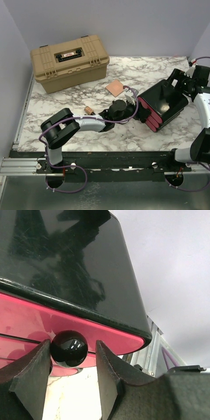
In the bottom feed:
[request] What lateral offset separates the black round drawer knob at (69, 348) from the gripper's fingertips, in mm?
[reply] Left 2 mm
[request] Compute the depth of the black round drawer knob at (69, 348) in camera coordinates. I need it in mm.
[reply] 131 mm
